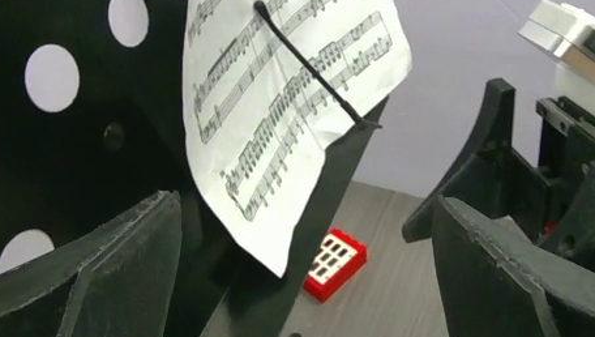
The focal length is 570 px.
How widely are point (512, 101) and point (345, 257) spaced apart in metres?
0.504

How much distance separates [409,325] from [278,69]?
535mm

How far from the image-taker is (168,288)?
0.470ft

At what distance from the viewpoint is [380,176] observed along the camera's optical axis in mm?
962

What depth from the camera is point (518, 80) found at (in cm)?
74.4

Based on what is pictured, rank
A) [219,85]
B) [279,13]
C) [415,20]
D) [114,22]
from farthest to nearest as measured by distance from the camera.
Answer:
[415,20], [279,13], [219,85], [114,22]

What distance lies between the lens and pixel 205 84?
0.254 meters

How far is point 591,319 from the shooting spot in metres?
0.066

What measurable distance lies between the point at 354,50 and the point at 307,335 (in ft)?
1.643

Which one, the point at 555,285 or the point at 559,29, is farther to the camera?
the point at 559,29

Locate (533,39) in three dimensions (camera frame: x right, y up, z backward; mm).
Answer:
(124, 67, -288)

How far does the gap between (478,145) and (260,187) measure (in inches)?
5.79

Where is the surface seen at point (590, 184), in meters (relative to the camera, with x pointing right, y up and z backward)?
(0.140, -0.008, -0.265)

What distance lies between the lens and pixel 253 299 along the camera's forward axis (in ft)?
0.936

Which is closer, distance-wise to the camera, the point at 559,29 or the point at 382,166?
the point at 559,29

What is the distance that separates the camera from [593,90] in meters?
0.283

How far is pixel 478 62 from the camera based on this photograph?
75.4 cm

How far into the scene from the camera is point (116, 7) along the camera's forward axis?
20.6 cm

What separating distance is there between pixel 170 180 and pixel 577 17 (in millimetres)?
208

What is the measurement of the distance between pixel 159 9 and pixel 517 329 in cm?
18.9

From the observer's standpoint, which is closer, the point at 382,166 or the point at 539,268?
the point at 539,268

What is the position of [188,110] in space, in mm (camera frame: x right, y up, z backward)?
(-45, 25, -237)

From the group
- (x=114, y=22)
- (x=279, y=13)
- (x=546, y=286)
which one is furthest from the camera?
(x=279, y=13)
